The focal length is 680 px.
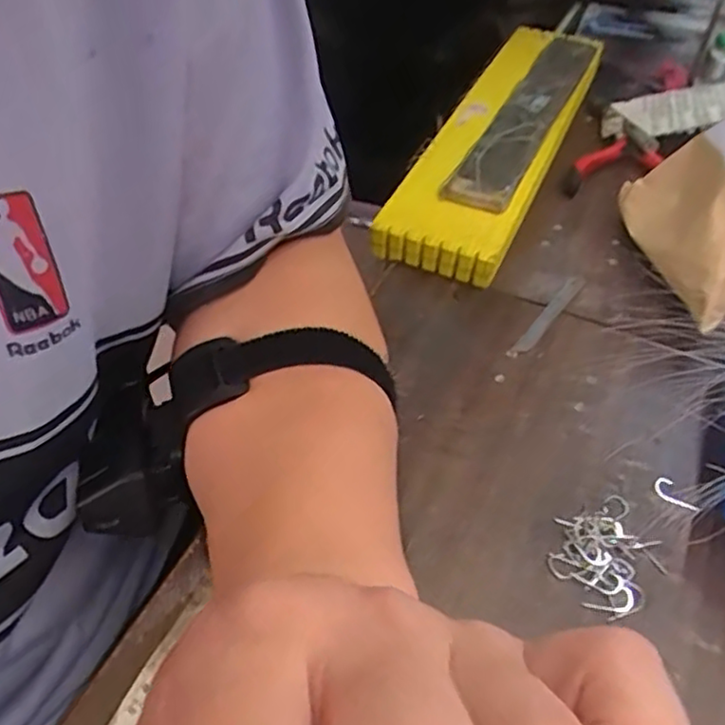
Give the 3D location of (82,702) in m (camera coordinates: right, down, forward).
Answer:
(-0.104, 0.126, 0.254)

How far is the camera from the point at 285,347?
27.9 cm

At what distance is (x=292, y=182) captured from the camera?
0.980ft

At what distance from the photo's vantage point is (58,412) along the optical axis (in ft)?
0.87

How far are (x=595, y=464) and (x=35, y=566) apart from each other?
0.26m

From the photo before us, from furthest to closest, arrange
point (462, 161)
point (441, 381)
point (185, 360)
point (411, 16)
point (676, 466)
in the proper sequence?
point (411, 16) → point (462, 161) → point (441, 381) → point (676, 466) → point (185, 360)

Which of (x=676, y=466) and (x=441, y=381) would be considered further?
(x=441, y=381)

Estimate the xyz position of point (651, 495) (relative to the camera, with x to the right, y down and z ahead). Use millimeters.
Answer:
(136, 63, 323)

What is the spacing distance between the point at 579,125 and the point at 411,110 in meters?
0.23

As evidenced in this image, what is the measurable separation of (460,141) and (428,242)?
12.4cm

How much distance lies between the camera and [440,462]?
33.3cm

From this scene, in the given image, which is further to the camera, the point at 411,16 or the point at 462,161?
the point at 411,16

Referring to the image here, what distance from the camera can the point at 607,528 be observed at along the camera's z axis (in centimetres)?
30.8

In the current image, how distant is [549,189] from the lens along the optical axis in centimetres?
49.7

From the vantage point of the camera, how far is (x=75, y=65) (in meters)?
0.23

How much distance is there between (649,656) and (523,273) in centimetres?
34.6

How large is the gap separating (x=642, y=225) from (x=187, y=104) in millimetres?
309

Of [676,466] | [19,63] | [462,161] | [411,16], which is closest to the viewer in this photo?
[19,63]

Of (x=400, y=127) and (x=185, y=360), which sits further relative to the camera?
(x=400, y=127)

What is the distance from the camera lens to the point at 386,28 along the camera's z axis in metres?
0.74

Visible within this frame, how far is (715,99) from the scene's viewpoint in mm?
550

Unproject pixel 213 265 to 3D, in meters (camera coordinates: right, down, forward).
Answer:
(-0.067, -0.044, 0.309)

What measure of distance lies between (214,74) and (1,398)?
144mm
